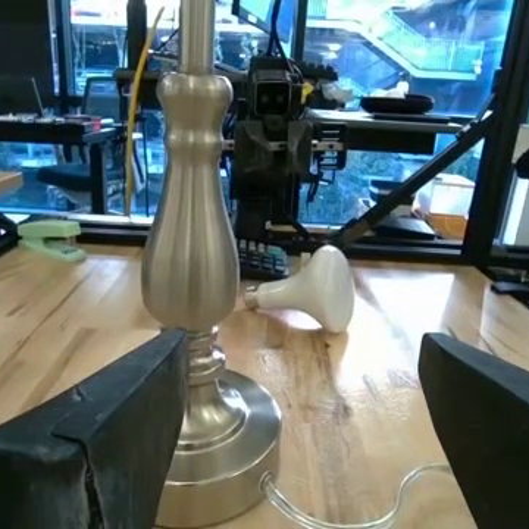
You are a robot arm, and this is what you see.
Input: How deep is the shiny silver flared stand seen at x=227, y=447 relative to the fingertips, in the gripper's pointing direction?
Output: 6.1 inches.
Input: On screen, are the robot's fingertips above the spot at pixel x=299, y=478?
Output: Yes.
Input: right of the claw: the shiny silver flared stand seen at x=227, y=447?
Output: No.
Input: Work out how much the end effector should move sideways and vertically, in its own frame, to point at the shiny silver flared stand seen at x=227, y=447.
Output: 1.0 inches to the left, 6.3 inches down.
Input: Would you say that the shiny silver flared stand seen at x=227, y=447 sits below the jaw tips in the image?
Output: Yes.
